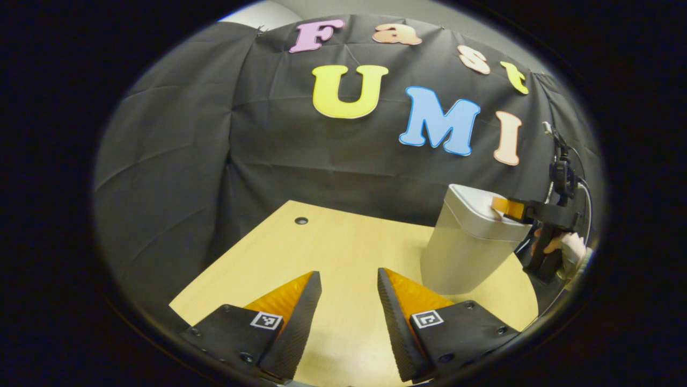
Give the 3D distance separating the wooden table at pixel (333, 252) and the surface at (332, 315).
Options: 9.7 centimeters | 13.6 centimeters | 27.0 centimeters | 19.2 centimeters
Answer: 27.0 centimeters
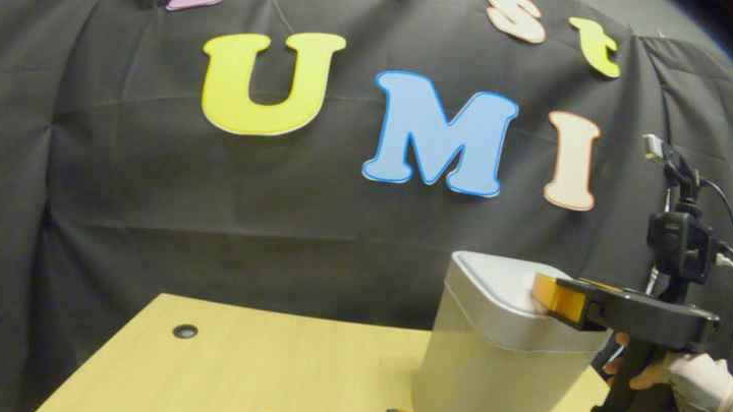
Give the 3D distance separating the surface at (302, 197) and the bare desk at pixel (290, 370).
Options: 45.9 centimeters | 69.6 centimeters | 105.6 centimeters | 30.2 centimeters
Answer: 45.9 centimeters
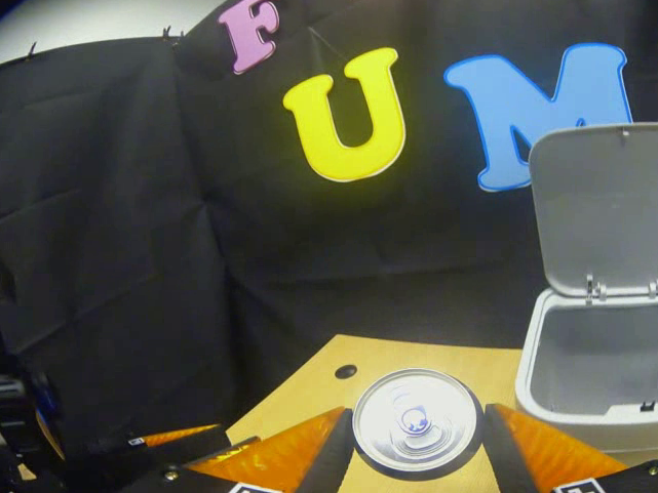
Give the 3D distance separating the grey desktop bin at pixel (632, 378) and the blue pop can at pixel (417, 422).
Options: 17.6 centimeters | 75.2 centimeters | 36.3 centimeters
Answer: 36.3 centimeters
